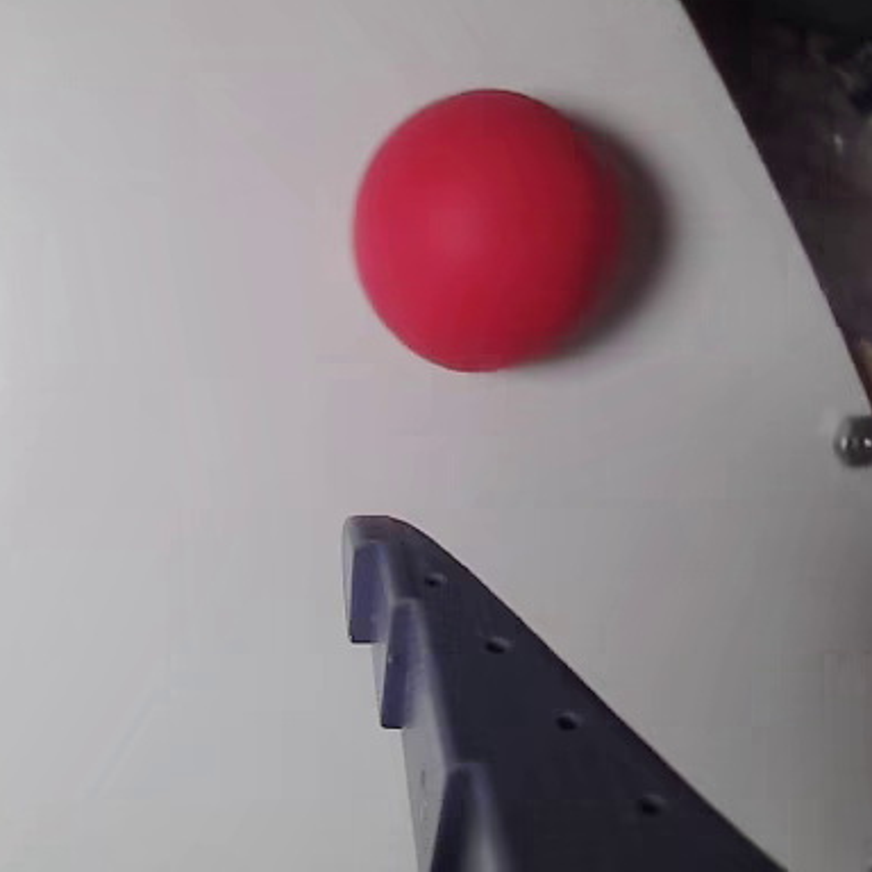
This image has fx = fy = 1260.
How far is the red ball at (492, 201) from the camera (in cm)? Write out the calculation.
Real size ≈ 5.8 cm
Opposite edges: (492, 91), (492, 371)
Apparent size = 371 − 91 = 280 px
Depth = focal length × real size / apparent size = 1260 × 5.8 / 280 = 26.1 cm
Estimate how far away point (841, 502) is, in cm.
29.4
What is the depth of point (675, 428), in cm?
29.7
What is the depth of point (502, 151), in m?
0.242
